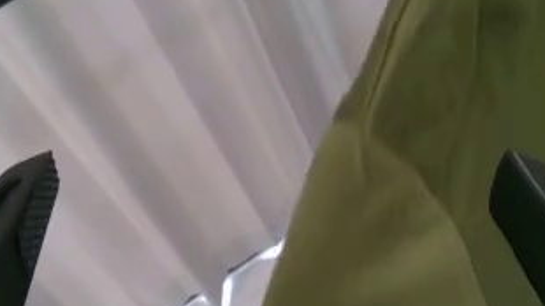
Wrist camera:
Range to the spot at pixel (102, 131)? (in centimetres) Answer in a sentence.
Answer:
The estimated depth of the spot at pixel (102, 131) from the camera is 128.2 cm.
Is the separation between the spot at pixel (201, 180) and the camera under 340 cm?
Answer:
yep
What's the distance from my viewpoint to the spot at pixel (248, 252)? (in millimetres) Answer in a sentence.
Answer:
In camera coordinates, the spot at pixel (248, 252) has a depth of 1649 mm.
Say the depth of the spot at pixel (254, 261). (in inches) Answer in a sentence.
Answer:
From where the picture was taken, the spot at pixel (254, 261) is about 65.5 in away.
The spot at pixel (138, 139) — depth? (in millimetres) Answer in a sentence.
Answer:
The spot at pixel (138, 139) has a depth from the camera of 1338 mm.
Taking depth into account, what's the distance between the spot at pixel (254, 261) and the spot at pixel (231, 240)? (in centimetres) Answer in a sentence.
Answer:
Taking depth into account, the spot at pixel (254, 261) and the spot at pixel (231, 240) are 11.3 cm apart.
